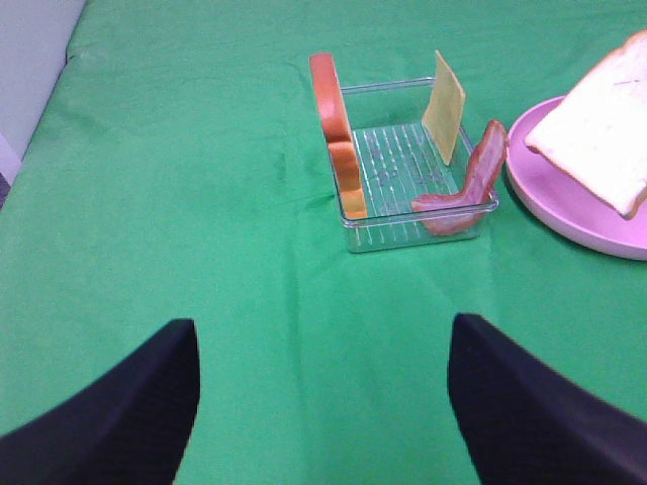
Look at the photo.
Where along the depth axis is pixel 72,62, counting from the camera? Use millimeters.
676 mm
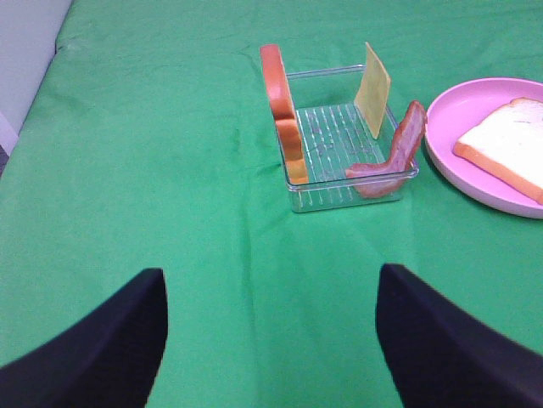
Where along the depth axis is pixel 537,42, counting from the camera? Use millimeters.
634 mm
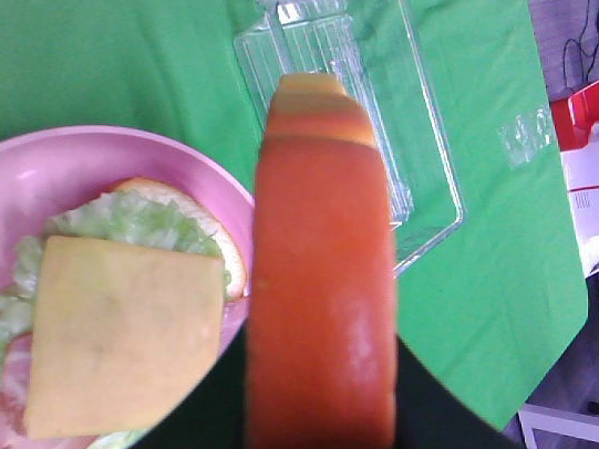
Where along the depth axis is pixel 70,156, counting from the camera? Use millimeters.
253 mm
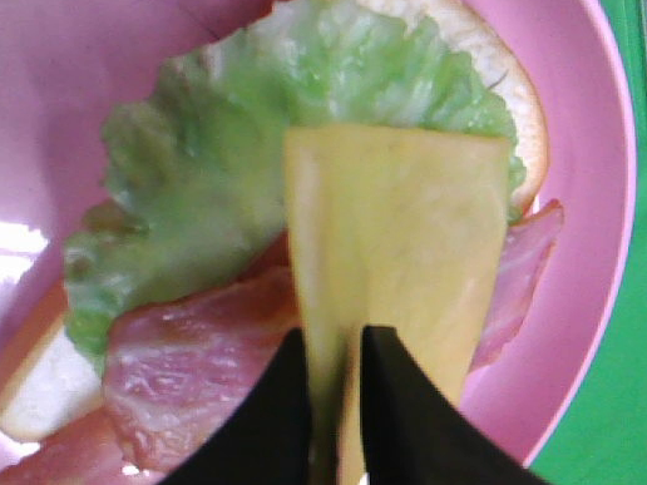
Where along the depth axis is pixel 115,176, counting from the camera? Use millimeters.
122 mm
